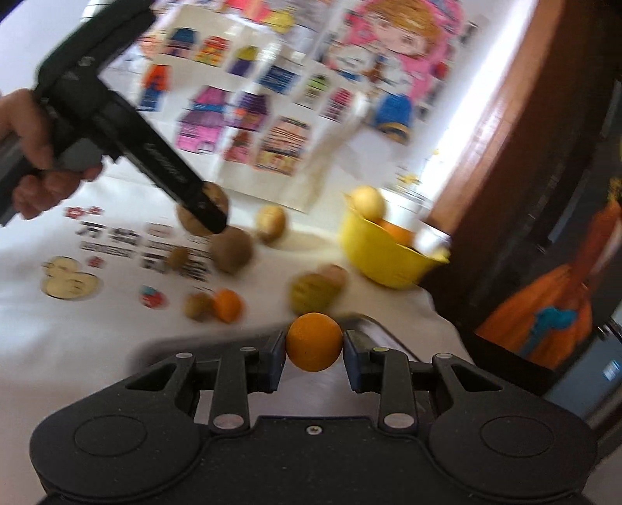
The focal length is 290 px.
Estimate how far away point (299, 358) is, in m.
0.136
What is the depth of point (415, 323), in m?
0.440
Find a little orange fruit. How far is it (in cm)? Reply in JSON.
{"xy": [314, 340], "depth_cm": 13.5}
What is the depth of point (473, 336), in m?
0.744
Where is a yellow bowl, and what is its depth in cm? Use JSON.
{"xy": [389, 263], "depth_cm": 44.4}
